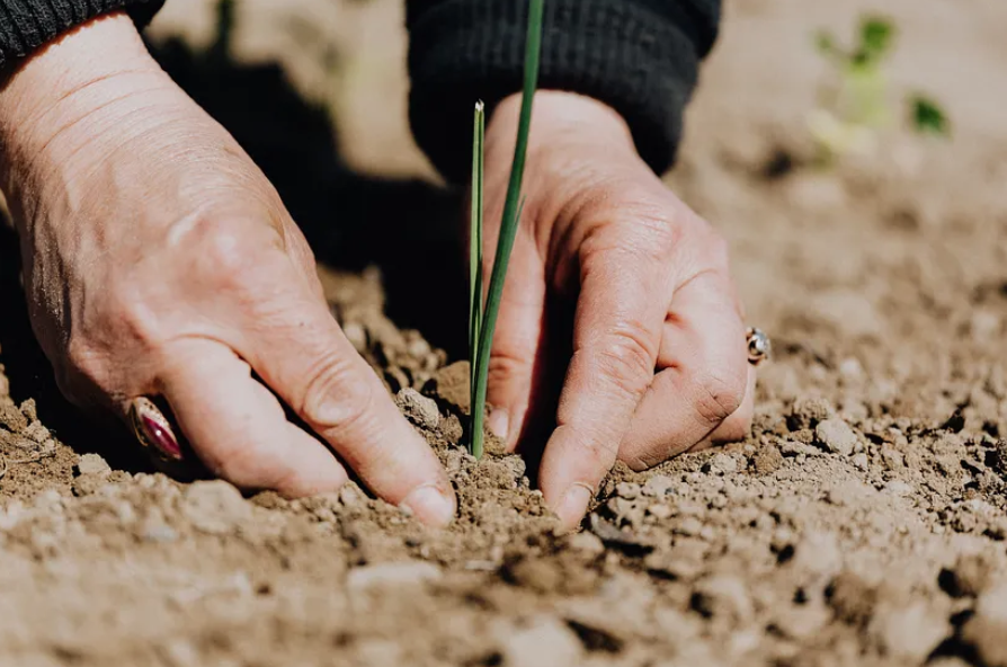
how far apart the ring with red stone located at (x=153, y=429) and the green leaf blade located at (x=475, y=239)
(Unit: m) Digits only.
0.086
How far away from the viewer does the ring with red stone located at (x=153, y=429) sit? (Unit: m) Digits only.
0.302
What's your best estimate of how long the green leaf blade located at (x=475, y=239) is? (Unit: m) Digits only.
0.070
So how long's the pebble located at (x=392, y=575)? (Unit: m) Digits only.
0.020
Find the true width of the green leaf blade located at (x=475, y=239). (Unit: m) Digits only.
0.003
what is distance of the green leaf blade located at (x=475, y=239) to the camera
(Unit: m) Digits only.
0.318
